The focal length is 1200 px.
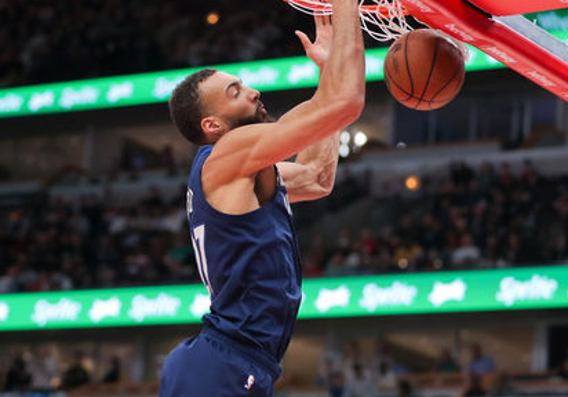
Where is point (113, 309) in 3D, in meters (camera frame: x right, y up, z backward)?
(-2.96, -1.93, -21.03)

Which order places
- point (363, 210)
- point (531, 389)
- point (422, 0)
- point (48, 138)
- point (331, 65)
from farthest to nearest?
1. point (48, 138)
2. point (363, 210)
3. point (531, 389)
4. point (422, 0)
5. point (331, 65)

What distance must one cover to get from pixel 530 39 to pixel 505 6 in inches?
13.0

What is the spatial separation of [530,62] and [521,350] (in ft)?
55.9

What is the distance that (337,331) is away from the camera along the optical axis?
22.7 metres

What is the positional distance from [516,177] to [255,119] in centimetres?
1693

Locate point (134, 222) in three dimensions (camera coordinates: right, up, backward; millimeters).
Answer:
(-2878, -464, -23224)

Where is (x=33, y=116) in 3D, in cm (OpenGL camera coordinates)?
(-568, 186, -2743)

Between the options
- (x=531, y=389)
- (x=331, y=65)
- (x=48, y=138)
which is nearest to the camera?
(x=331, y=65)

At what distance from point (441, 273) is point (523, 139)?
5.24m

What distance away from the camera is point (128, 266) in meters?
21.7

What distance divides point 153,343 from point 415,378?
737cm

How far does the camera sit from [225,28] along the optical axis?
25.3 meters

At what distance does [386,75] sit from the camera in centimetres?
482

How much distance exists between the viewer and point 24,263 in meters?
22.7

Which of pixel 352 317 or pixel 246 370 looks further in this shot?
pixel 352 317

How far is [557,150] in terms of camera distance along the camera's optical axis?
21591 mm

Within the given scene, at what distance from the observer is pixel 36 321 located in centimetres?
2151

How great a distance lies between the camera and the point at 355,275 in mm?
19429

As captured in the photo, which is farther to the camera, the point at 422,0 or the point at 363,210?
the point at 363,210

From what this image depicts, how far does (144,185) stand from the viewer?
82.9ft

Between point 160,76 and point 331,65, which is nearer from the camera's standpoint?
point 331,65

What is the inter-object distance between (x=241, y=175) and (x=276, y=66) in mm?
19236
